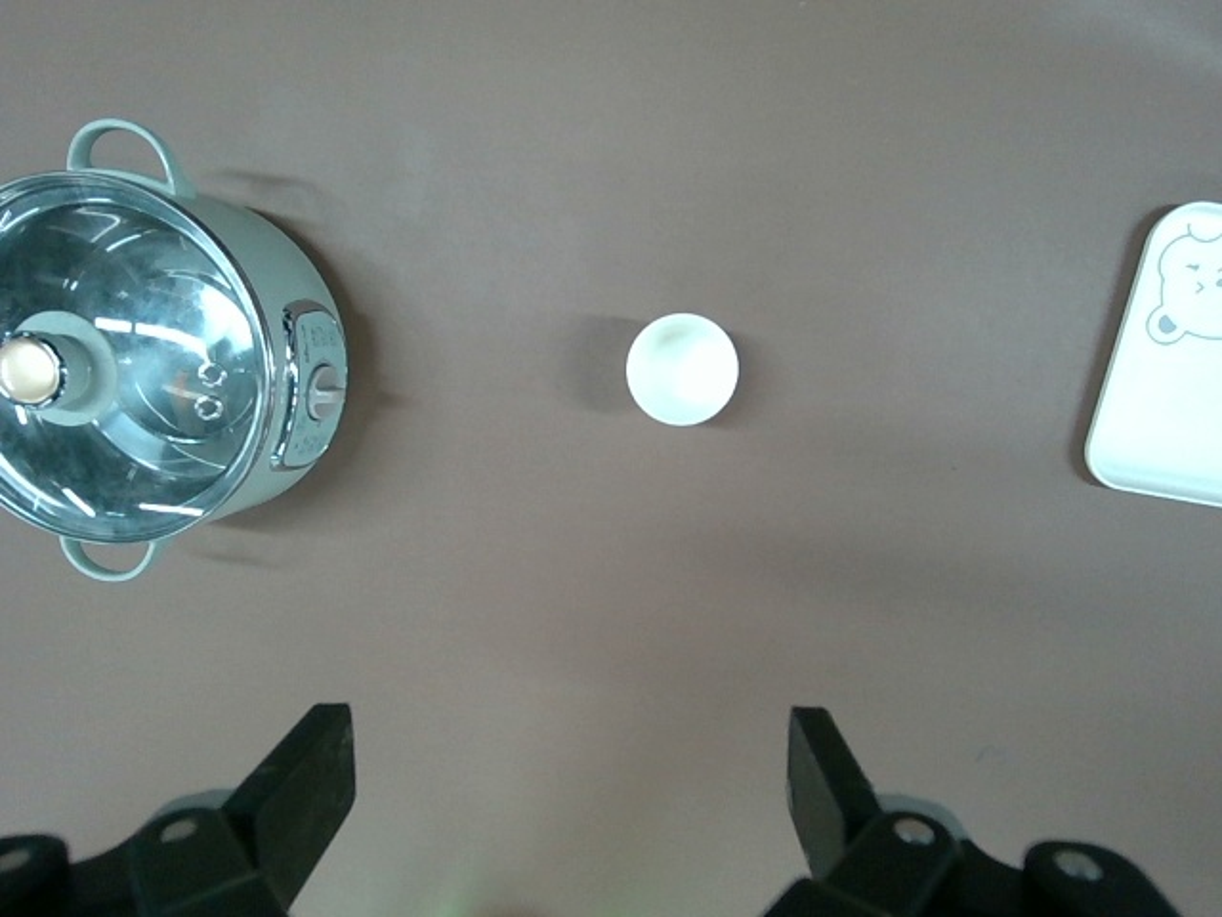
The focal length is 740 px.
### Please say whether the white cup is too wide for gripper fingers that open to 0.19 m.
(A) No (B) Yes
A

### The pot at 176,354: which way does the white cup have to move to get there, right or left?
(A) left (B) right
A

